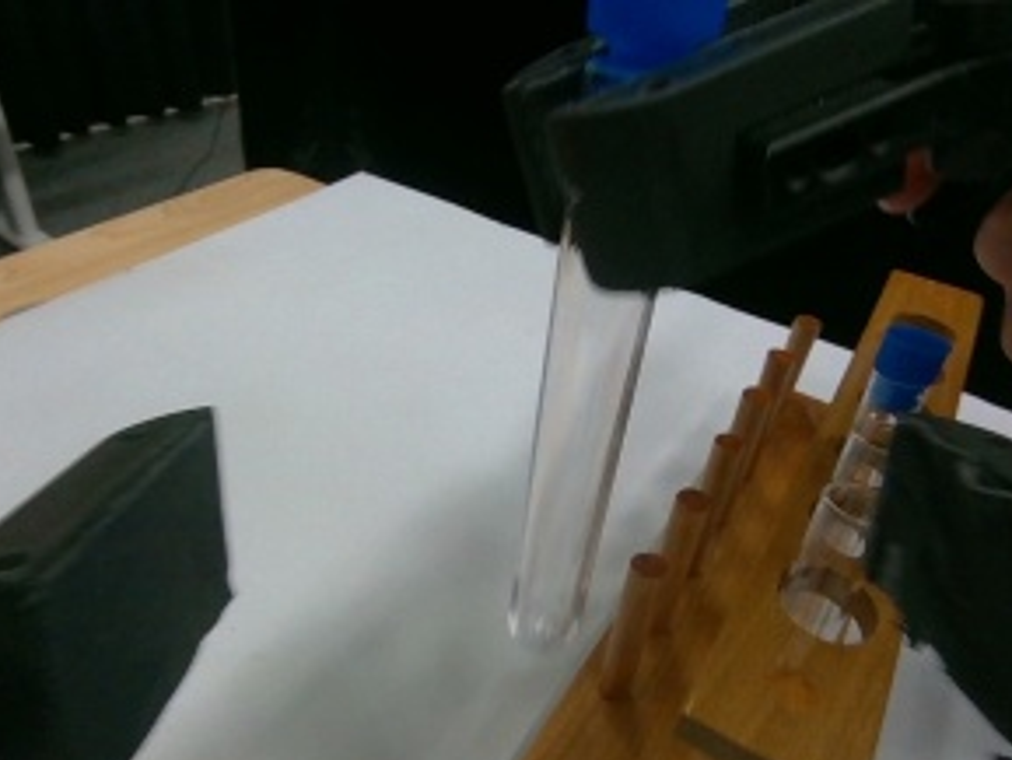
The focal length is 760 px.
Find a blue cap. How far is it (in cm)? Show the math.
Pixel: (915, 348)
Opposite edges: (889, 407), (923, 327)
Size in pixels = sqrt((923 - 889)^2 + (407 - 327)^2) = 87 px
Physical size ≈ 2.3 cm
Distance = focal length * physical size / size in pixels = 760 * 2.3 / 87 = 20.1 cm
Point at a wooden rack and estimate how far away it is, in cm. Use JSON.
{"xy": [716, 719], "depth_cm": 14.9}
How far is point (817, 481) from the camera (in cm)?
20.8
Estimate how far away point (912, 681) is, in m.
0.262
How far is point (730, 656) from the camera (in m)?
0.161
